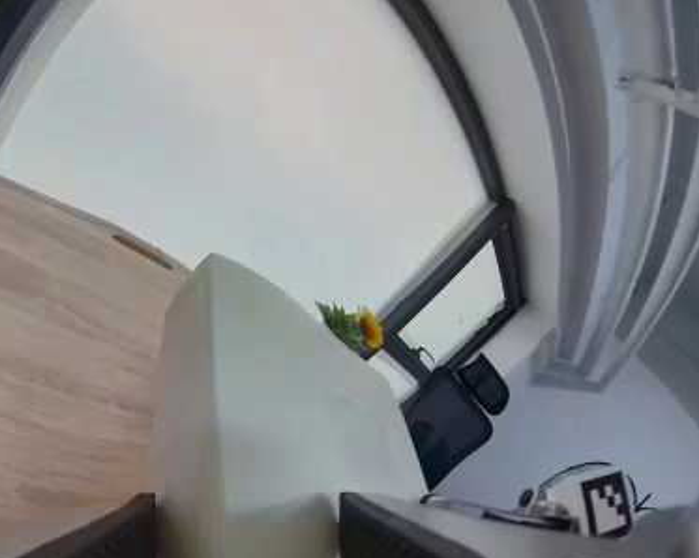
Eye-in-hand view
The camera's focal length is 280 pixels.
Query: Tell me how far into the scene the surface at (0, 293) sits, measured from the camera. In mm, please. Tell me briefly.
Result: In this image, the depth of the surface at (0, 293) is roughly 125 mm.
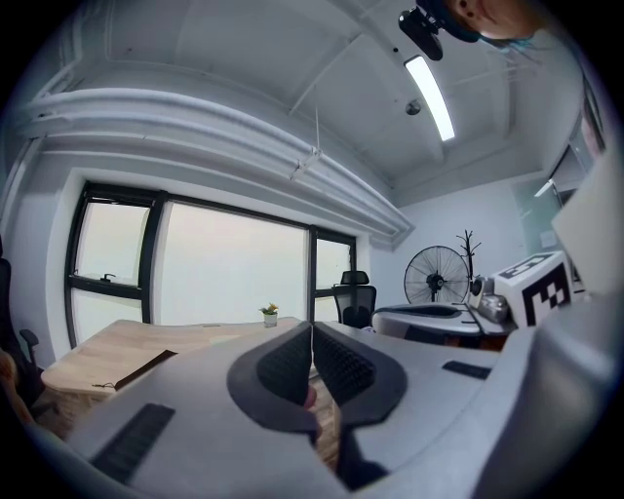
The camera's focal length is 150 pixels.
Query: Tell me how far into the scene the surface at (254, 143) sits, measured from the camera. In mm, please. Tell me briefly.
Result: In this image, the depth of the surface at (254, 143) is roughly 916 mm.
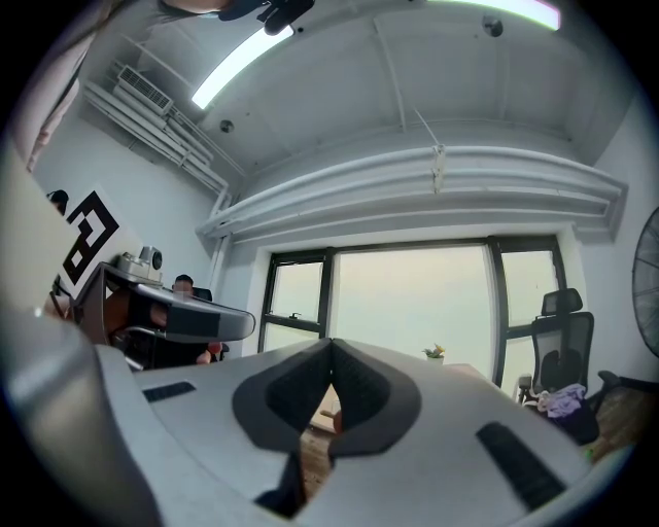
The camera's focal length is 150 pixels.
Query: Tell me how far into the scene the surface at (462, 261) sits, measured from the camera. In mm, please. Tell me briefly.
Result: In this image, the depth of the surface at (462, 261) is roughly 1243 mm.
